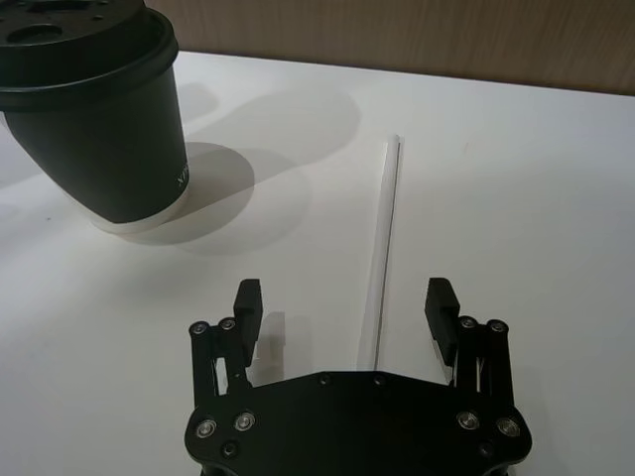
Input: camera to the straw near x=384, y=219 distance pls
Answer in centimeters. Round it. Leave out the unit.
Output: 23
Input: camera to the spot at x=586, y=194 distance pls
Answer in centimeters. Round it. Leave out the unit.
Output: 26
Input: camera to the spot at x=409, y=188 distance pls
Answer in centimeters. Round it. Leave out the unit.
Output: 25
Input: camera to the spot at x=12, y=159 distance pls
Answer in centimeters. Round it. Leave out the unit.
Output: 27
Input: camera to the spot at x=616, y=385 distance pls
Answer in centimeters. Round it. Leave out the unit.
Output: 17
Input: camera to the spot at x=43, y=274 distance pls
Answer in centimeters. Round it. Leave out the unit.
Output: 20
